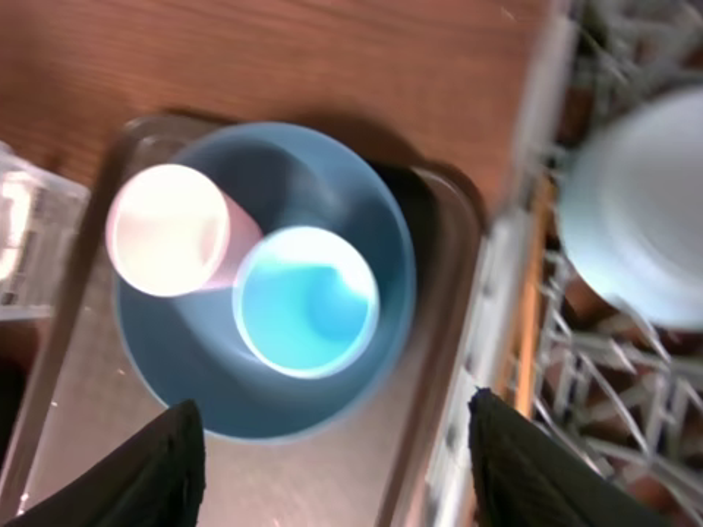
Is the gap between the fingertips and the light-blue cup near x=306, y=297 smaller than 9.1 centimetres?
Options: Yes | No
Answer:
No
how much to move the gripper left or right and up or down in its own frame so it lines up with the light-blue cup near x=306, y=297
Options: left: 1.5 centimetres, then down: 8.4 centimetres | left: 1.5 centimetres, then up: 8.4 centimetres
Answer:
left: 1.5 centimetres, then down: 8.4 centimetres
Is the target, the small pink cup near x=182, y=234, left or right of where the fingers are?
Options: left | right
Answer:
left
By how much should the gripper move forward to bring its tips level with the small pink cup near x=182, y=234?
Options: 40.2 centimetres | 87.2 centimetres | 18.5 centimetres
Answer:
18.5 centimetres
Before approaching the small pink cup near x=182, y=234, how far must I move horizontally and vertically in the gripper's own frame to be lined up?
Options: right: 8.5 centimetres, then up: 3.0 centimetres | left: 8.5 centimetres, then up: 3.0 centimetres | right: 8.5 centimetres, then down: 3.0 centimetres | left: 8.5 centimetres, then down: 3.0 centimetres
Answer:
left: 8.5 centimetres, then down: 3.0 centimetres
